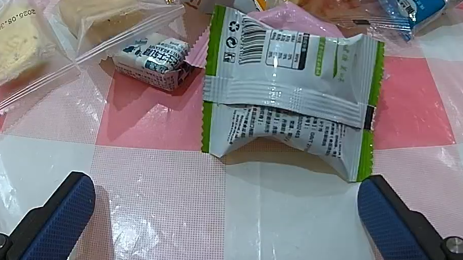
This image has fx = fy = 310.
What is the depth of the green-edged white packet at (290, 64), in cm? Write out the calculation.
Physical size ≈ 2.8 cm
Edge pixels: (281, 109), (297, 31)
Size in the image = √((297 - 281)² + (109 - 31)²) = 80 px
Distance = focal length × physical size / size in the image = 310 × 2.8 / 80 = 10.8 cm
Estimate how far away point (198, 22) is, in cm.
14.5
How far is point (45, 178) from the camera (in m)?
0.113
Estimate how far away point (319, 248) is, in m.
0.099
